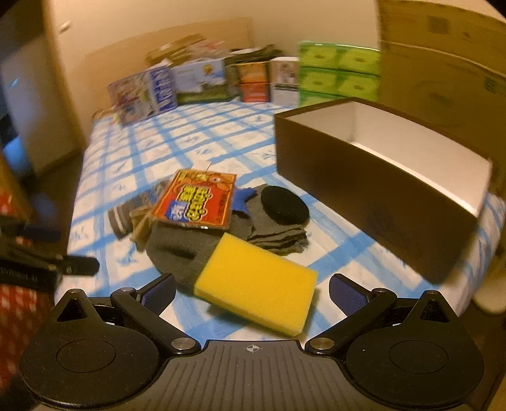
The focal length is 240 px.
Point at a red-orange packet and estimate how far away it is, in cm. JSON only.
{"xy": [196, 199], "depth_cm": 33.7}
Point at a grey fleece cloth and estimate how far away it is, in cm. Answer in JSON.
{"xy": [177, 250], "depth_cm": 29.0}
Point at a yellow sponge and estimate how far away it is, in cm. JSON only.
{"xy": [256, 283], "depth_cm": 22.3}
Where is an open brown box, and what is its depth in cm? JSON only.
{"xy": [379, 183], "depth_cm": 25.4}
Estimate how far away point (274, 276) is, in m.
0.229
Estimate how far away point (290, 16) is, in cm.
114.4
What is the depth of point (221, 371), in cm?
4.7
